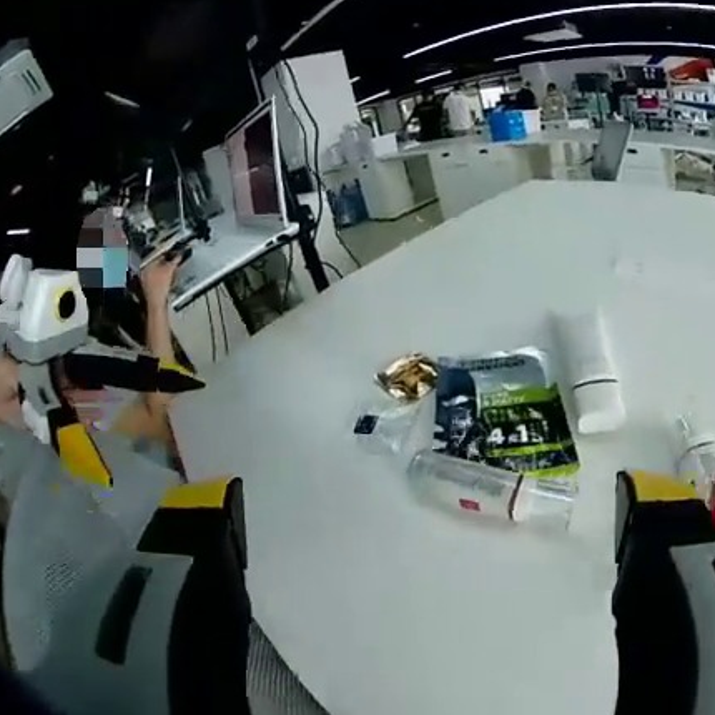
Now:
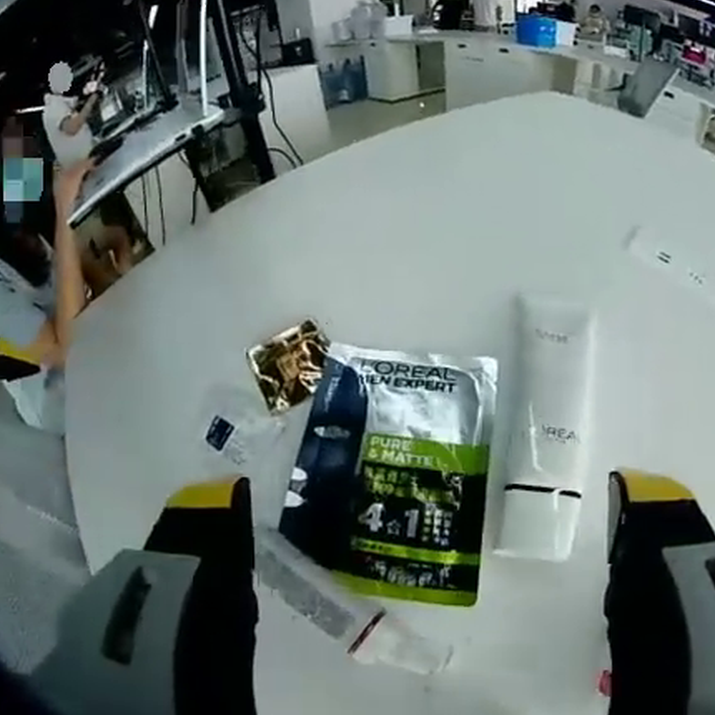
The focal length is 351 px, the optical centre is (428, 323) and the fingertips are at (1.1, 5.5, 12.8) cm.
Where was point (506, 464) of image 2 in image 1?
[569, 385]
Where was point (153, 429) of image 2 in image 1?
[300, 440]
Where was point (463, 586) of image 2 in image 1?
[566, 461]
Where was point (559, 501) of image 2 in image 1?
[606, 384]
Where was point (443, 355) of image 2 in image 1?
[511, 349]
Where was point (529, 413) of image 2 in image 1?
[573, 358]
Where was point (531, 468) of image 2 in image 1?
[583, 375]
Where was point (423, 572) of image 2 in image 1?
[539, 459]
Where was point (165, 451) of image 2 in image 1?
[316, 449]
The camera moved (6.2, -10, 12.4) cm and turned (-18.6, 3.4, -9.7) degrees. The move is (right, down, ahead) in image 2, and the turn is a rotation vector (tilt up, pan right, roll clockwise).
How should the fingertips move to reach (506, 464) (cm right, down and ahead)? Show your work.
Same point in image 1: (569, 385)
Lens distortion: small
With the camera's turn undone = (569, 385) rotated by (18.6, -3.4, 9.7) degrees = (541, 291)
Parallax in y = 291 - 464 = -173 px
Pixels from centre = 291 - 323 = -32 px
Depth = (focal length * move down - pixels from centre * move ahead) / parallax = (351 * (-10) - (-32) * 12.4) / (-173) = (-3510 - (-396.8)) / (-173) = -3113.2 / (-173) = 18.0 cm
Right of the camera ~ 4.3 cm
Down from the camera ~ 7.8 cm
Offset = (right, down, depth) - fingertips = (4.3, 7.8, 18.0) - (1.1, 5.5, 12.8) = (3.2, 2.3, 5.2) cm
Between the fingers? no
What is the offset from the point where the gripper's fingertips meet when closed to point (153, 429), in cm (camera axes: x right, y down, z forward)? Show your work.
Same point in image 1: (300, 440)
Lens distortion: too large to triangulate
Depth ~ 20.9 cm
Right of the camera ~ -22.2 cm
Down from the camera ~ 8.6 cm
Offset = (right, down, depth) - fingertips = (-22.2, 8.6, 20.9) - (1.1, 5.5, 12.8) = (-23.3, 3.1, 8.1) cm
Between the fingers? no
